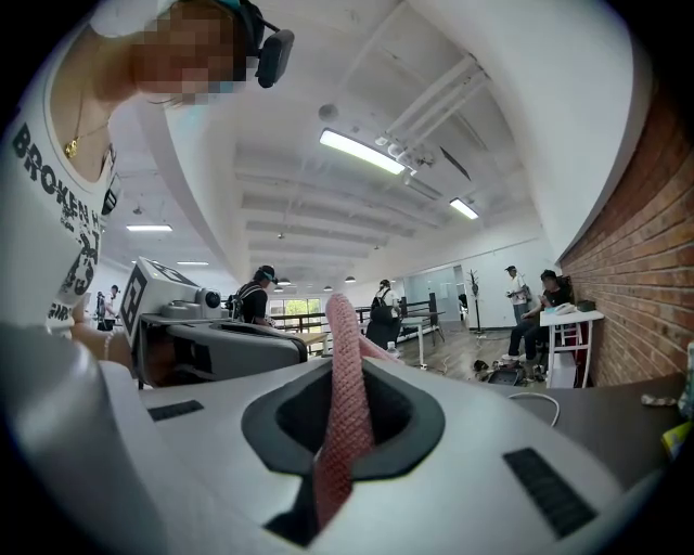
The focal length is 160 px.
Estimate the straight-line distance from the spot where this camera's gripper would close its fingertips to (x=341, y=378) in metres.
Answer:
0.028

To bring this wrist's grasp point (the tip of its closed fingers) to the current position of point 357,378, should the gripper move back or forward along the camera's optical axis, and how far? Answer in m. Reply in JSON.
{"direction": "back", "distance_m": 0.028}

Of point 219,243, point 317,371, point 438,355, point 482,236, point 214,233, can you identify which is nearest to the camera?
point 317,371

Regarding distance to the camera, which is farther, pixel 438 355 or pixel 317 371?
pixel 438 355

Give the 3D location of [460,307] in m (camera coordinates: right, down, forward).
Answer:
(3.695, 1.082, 4.796)

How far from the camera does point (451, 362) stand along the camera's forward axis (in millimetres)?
2446

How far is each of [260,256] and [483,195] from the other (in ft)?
22.392

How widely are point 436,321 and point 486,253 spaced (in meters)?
2.611

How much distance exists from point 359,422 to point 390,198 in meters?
4.082

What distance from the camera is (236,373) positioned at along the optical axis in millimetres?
69

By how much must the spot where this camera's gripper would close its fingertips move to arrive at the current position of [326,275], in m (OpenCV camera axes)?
(-0.838, -0.022, 5.855)

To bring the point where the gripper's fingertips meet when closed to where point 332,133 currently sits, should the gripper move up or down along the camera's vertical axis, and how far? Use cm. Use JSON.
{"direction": "up", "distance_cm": 164.0}

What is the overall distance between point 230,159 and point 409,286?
5904mm

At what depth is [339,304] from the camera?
0.114 meters

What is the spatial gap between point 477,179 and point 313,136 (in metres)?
3.117

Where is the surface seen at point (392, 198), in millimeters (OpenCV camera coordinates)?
(996, -1803, 3584)

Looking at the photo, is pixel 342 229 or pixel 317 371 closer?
pixel 317 371

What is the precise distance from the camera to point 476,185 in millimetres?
2654

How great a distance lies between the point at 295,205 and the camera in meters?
3.709

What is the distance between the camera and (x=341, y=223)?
15.223ft

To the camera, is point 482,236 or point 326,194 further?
point 482,236

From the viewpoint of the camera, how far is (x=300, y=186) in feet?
9.263

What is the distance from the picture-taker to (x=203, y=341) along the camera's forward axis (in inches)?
2.84

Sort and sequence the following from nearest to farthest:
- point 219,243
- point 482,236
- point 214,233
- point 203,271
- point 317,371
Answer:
point 317,371
point 214,233
point 219,243
point 482,236
point 203,271

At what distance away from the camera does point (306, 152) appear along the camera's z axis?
84.89 inches

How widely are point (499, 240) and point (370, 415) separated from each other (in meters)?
5.501

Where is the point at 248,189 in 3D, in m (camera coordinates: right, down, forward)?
(-2.134, -1.819, 2.890)
